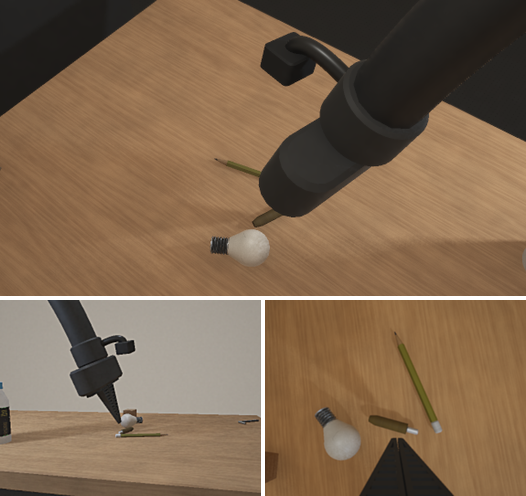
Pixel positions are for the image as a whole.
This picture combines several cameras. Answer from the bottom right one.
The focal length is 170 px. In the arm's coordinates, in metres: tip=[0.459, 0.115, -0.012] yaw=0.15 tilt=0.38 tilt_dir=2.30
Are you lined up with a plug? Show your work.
Plug: at (392, 424)
Going straight down, the gripper lands at: (400, 436)
Error right in the picture ≈ -0.006 m
Error up in the picture ≈ 0.012 m
Picture right, in the arm's axes = (cos(yaw), sin(yaw)) = (cos(0.15), sin(0.15)) = (0.989, 0.149)
Picture up, in the arm's axes = (-sin(yaw), cos(yaw)) = (-0.149, 0.989)
Move = error right × picture right + error up × picture up = -0.006 × (0.989, 0.149) + 0.012 × (-0.149, 0.989) = (-0.008, 0.011) m
New position = tip + move = (0.459, 0.115) + (-0.008, 0.011) = (0.451, 0.126) m
Distance to move = √((-0.008)² + 0.011²) = 0.014 m
Lined up (within 0.02 m)? 0.014 < 0.02, so yes
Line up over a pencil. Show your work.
Pencil: at (418, 386)
Going straight down, the gripper lands at: (400, 436)
Error right in the picture ≈ 0.019 m
Error up in the picture ≈ 0.049 m
Picture right, in the arm's axes = (cos(yaw), sin(yaw)) = (cos(0.15), sin(0.15)) = (0.989, 0.149)
Picture up, in the arm's axes = (-sin(yaw), cos(yaw)) = (-0.149, 0.989)
Move = error right × picture right + error up × picture up = 0.019 × (0.989, 0.149) + 0.049 × (-0.149, 0.989) = (0.011, 0.051) m
New position = tip + move = (0.459, 0.115) + (0.011, 0.051) = (0.470, 0.166) m
Distance to move = √(0.011² + 0.051²) = 0.052 m
Lined up before the move (within 0.02 m)? 0.052 ≥ 0.02, so no
